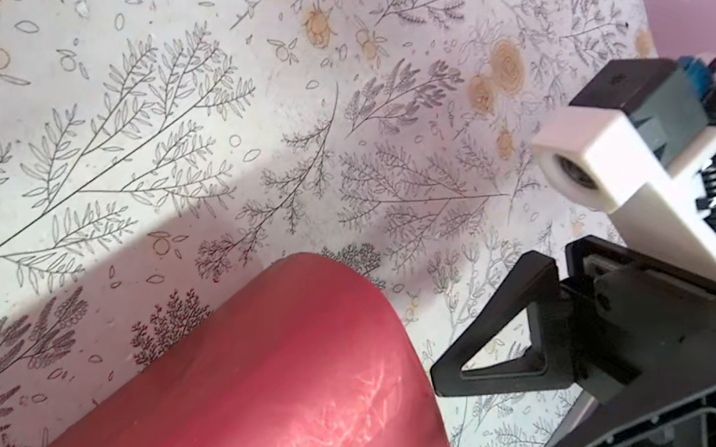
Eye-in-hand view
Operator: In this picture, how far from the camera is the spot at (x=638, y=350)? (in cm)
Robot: 25.1
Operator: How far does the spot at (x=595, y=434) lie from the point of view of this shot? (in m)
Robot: 0.195
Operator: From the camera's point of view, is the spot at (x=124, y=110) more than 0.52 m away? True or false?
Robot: False.
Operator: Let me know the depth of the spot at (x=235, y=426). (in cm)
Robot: 16.7
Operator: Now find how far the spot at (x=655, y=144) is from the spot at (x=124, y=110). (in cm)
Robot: 20.8
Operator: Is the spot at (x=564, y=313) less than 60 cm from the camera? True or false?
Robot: True.
